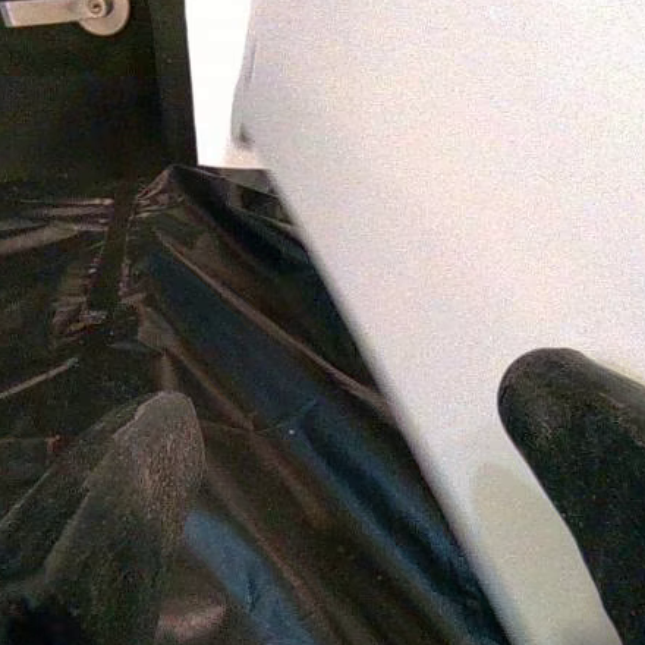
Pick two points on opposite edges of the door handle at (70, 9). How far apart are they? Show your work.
Actual size ≈ 13.0 cm
Edges: (0, 9), (129, 9)
Size in the image = 129 - 0 = 129 px
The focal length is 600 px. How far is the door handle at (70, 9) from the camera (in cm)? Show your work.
Distance = focal length * actual size / size in the image = 600 * 13.0 / 129 = 60.5 cm
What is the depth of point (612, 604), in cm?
7.6
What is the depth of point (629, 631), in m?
0.072
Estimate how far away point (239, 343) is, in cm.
32.4
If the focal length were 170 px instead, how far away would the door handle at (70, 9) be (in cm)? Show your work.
Distance = focal length * actual size / size in the image = 170 * 13.0 / 129 = 17.1 cm
